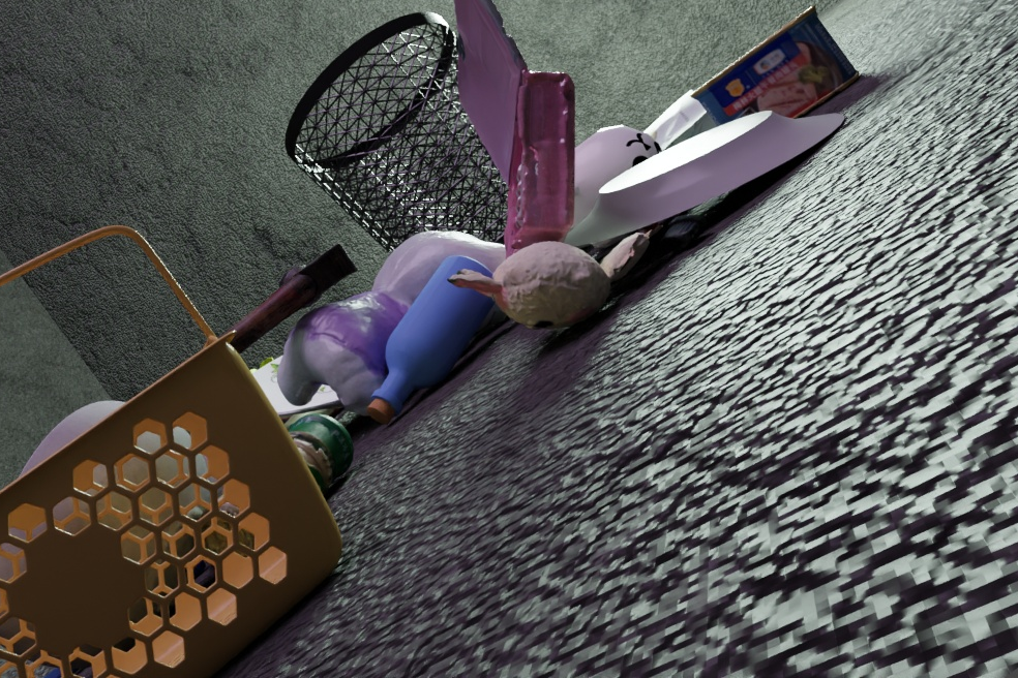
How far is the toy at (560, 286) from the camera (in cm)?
49.0
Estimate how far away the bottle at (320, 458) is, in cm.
51.1
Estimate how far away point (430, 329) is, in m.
0.628
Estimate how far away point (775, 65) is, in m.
0.657
